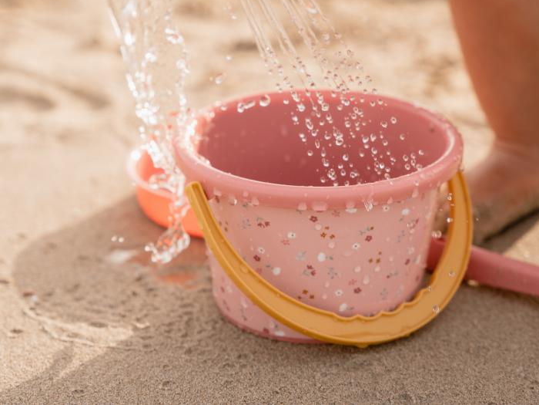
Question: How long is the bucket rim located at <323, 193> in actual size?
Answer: around 16.0cm

